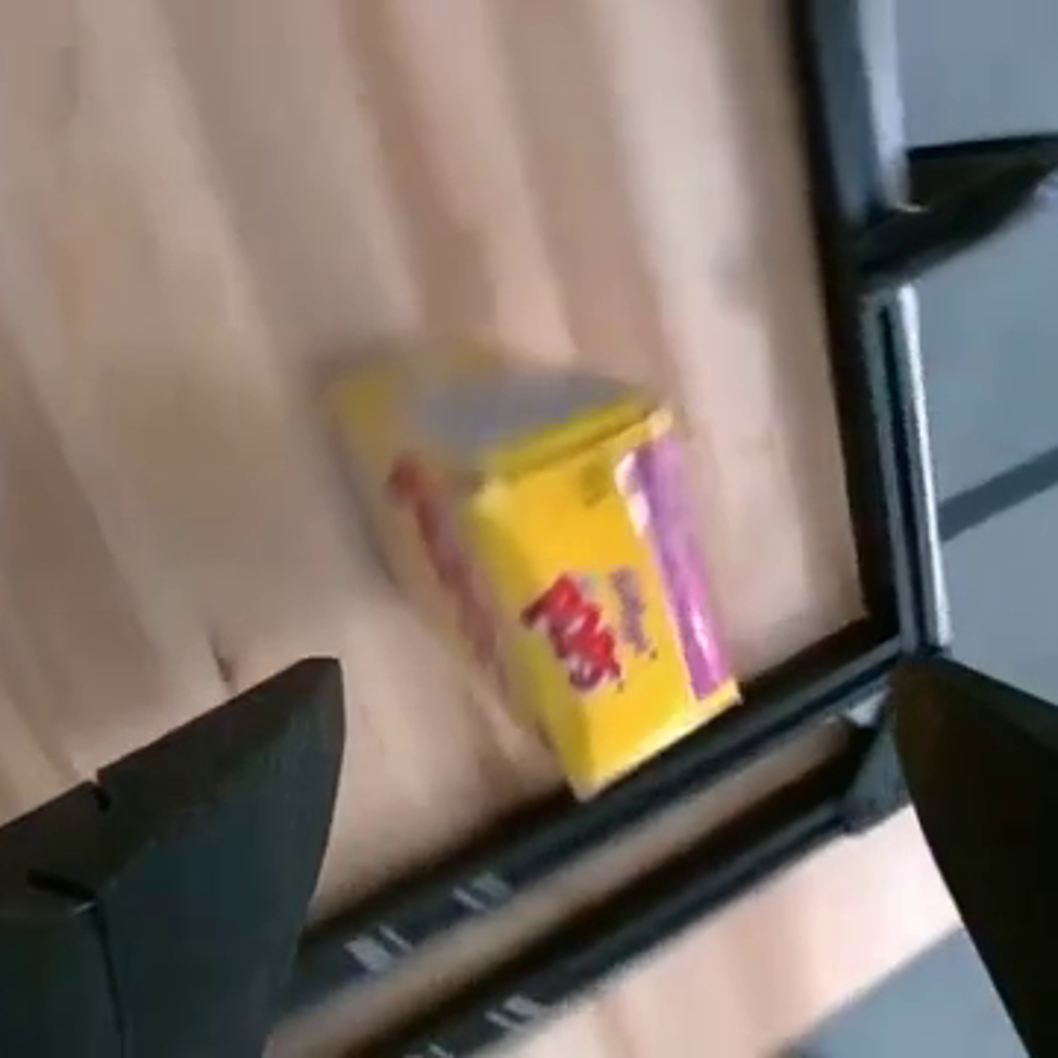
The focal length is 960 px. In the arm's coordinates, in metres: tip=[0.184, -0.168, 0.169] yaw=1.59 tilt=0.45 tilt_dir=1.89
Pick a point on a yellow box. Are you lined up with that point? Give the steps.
Yellow box: pixel (536, 562)
Going straight down, the gripper lands at: (305, 461)
Offset right in the image ~ 0.015 m
Offset up in the image ~ -0.001 m
Image right, in the arm's axes = (cos(yaw), sin(yaw)) = (cos(1.59), sin(1.59)) = (-0.019, 1.000)
Image up, in the arm's axes = (-sin(yaw), cos(yaw)) = (-1.000, -0.019)
Move = offset right * image right + offset up * image up = 0.015 * (-0.019, 1.000) + (-0.001) * (-1.000, -0.019) = (0.001, 0.015) m
New position = tip + move = (0.184, -0.168) + (0.001, 0.015) = (0.185, -0.153) m
Distance to move = sqrt(0.001**2 + 0.015**2) = 0.015 m
Lined up (within 0.02 m)? 0.015 < 0.02, so yes
